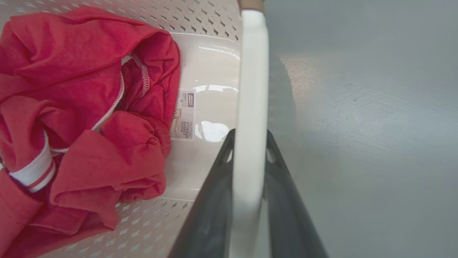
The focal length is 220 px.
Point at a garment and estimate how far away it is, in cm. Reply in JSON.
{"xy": [81, 76], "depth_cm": 17.6}
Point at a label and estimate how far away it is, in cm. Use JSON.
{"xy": [183, 120], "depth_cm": 22.3}
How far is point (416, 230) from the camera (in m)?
0.212
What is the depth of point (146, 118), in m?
0.198
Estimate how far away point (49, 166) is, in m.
0.151
